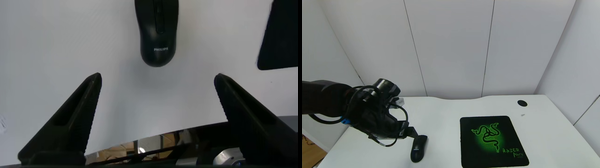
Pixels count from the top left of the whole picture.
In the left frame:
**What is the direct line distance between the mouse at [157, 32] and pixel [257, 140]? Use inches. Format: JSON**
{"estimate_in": 6.4}

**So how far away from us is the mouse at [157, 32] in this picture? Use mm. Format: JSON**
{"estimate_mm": 198}

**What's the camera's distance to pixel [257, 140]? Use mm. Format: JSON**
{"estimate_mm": 74}

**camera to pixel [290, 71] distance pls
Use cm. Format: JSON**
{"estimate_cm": 28.9}

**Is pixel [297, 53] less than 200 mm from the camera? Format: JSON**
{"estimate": false}

